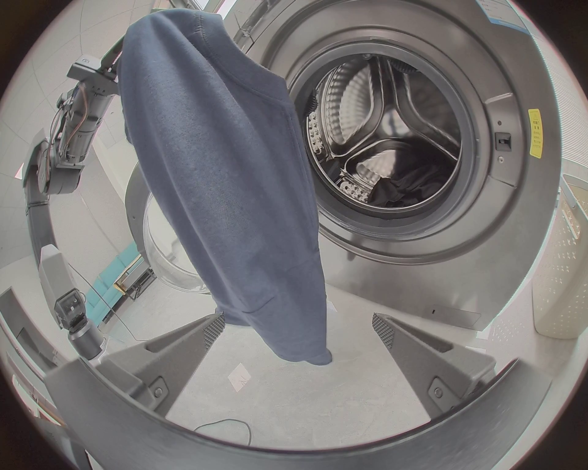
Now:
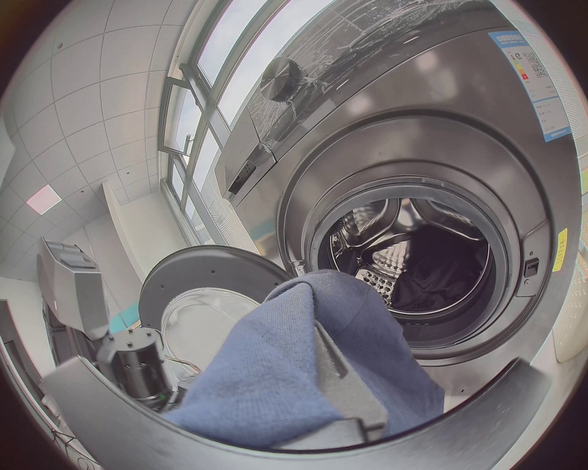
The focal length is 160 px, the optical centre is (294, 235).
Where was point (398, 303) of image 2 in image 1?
[373, 202]
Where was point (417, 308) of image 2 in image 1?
[391, 206]
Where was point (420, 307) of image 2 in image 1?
[393, 205]
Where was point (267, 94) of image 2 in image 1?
out of view
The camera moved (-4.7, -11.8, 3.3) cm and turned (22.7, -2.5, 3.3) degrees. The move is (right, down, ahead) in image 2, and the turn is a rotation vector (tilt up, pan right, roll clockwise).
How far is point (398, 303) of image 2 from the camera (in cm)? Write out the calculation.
Match in image 1: (373, 202)
Lens distortion: too large to triangulate
Depth ≈ 33.2 cm
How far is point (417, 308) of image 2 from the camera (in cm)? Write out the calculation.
Match in image 1: (391, 206)
Lens distortion: too large to triangulate
Depth ≈ 29.1 cm
